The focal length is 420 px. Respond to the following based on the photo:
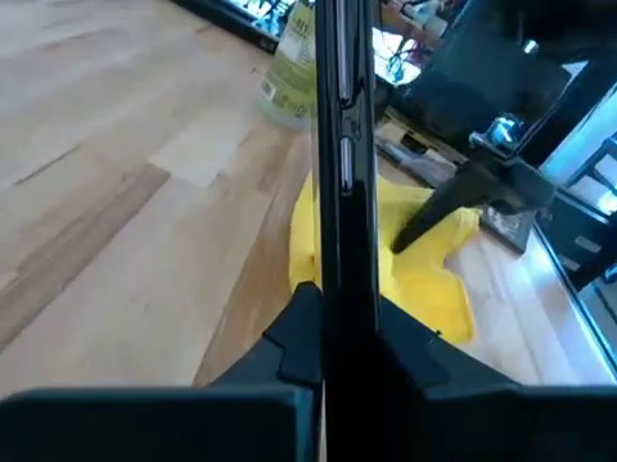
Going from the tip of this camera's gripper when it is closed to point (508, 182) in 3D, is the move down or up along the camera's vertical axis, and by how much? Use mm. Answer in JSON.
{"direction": "up", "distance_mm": 53}

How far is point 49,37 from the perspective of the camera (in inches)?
13.87

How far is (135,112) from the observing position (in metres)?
0.328

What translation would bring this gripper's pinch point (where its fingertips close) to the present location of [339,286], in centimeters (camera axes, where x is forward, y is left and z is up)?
(-3.0, 0.3, 0.9)

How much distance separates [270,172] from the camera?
35.3 cm

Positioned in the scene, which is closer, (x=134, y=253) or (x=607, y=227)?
(x=134, y=253)

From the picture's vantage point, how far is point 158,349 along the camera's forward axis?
0.618 ft

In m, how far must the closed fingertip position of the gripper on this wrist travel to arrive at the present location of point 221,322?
0.122

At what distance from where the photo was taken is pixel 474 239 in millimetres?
434

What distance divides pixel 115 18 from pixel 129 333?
0.400 metres

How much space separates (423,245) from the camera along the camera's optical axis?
31.3 centimetres

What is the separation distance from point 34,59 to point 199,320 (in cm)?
26.1

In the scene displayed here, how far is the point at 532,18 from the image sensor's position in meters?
0.263

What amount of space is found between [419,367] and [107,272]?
18.5 centimetres

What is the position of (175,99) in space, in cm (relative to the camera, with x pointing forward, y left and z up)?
(37.4, 12.0, 11.9)

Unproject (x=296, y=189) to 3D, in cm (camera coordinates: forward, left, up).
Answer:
(35.2, 1.1, 3.5)

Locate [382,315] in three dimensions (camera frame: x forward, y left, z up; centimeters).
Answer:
(8.4, -1.5, -1.7)

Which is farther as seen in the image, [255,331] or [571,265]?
[571,265]

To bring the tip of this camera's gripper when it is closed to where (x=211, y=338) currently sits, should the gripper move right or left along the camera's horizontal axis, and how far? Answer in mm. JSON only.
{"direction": "left", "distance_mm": 57}

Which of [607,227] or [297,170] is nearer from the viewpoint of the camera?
[297,170]

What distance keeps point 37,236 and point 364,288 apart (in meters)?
0.191

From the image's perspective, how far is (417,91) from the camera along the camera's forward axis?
11.53 inches

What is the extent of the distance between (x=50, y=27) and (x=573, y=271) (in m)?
0.781

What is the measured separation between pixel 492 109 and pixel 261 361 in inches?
10.29

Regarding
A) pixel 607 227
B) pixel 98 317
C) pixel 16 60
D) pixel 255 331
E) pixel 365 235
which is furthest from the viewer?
pixel 607 227

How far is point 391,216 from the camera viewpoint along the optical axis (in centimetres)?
30.7

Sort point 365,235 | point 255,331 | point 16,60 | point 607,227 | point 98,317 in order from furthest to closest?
point 607,227
point 16,60
point 255,331
point 98,317
point 365,235
